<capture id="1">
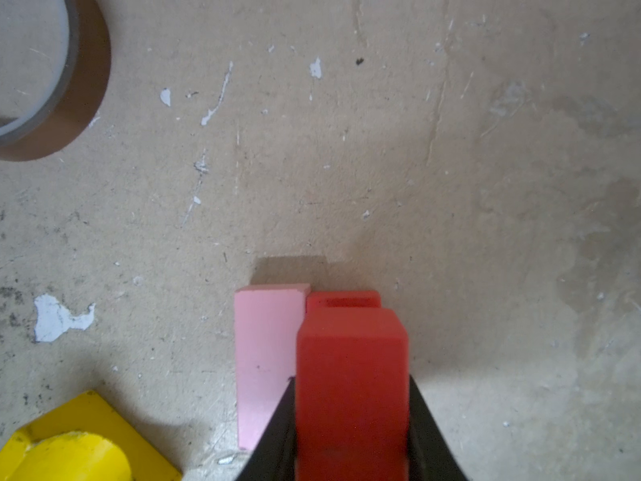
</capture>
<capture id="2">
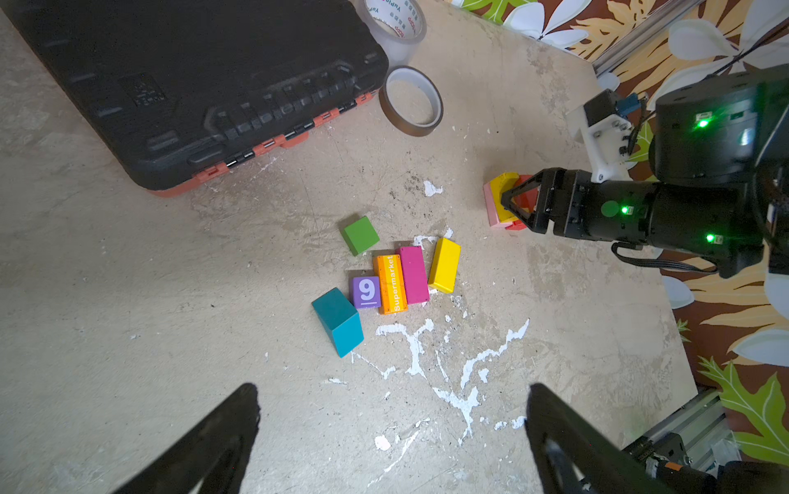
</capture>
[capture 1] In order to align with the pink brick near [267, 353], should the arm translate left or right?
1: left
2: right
1
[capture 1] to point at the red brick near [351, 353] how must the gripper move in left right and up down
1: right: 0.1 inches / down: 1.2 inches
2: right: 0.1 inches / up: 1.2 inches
2
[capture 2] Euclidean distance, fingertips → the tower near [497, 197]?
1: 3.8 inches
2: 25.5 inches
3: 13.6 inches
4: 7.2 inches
3
